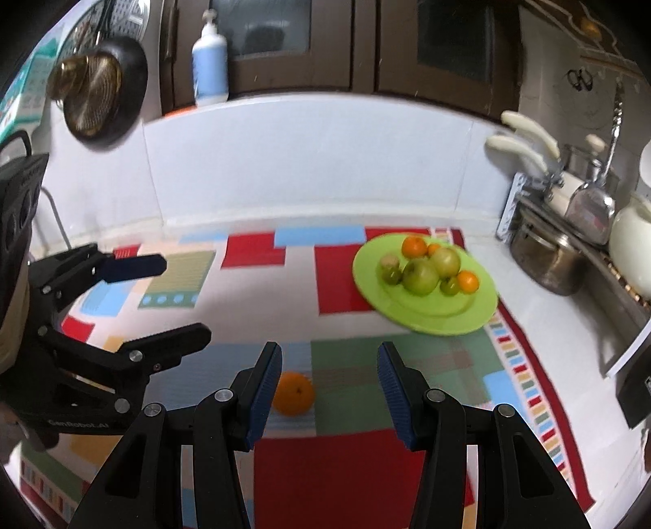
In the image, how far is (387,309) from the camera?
0.290m

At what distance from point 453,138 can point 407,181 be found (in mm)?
125

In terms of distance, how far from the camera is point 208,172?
366mm

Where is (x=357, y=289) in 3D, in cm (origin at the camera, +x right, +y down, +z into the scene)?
(3.9, 1.4, 34.0)

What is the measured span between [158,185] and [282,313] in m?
0.341

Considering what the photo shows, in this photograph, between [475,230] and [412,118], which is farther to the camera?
[475,230]

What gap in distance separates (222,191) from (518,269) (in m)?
0.581

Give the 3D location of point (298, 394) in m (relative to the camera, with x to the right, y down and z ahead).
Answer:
(-0.025, 0.094, 0.190)

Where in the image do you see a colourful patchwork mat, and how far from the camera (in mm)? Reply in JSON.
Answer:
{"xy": [349, 383], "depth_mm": 233}

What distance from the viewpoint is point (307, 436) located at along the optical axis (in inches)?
7.44

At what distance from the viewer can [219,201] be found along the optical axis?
403 mm

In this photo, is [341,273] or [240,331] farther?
[341,273]

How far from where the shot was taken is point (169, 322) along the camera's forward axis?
11.02 inches

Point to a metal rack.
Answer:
(570, 227)

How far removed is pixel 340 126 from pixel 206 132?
8.57 inches

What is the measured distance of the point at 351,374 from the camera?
24.1 cm

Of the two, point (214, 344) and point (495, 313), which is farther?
point (495, 313)

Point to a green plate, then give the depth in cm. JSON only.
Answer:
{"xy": [467, 318], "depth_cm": 28.2}

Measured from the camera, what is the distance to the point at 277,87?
340 millimetres

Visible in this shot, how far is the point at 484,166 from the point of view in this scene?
393 millimetres

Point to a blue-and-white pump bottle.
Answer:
(209, 61)
